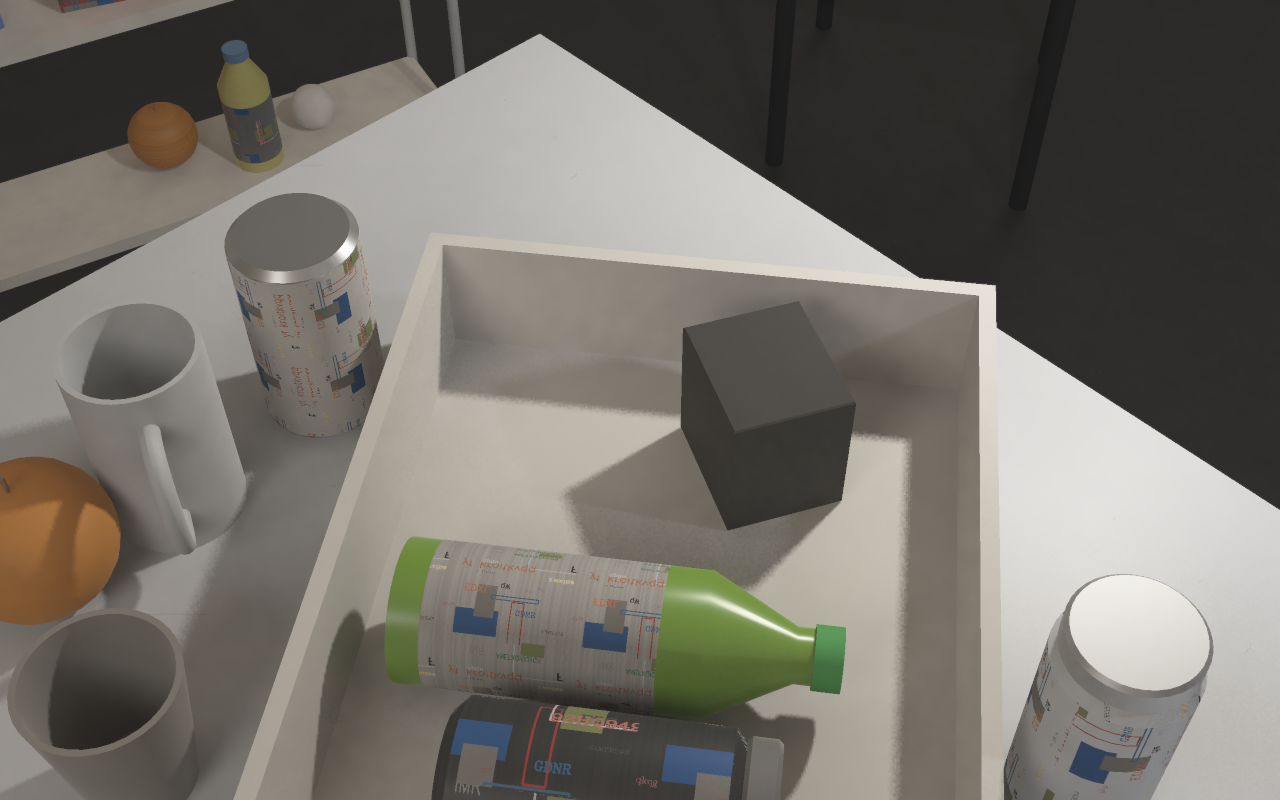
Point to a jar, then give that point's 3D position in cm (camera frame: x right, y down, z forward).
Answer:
[1110,693], at (17.7, 11.1, 58.2)

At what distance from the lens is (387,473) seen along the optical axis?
0.758m

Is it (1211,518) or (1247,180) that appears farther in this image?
(1247,180)

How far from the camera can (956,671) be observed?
72.8 cm

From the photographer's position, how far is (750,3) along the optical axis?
8.904ft

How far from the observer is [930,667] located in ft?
2.398

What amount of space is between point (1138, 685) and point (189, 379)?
43.4cm

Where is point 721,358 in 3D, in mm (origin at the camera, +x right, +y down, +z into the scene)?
(40, -20, 760)

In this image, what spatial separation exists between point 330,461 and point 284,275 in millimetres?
122

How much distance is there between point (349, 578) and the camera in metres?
0.710

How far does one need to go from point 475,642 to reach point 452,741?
0.201ft

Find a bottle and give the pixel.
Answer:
(593, 632)

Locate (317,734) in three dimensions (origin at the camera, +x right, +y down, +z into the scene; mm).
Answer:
(-143, 148, 684)

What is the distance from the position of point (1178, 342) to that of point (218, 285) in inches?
62.86

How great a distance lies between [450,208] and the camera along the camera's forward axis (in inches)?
37.67

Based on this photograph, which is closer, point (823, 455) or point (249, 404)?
point (823, 455)

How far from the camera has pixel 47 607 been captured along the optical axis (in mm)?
718

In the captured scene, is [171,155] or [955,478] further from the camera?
[171,155]

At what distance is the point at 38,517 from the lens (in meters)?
0.708
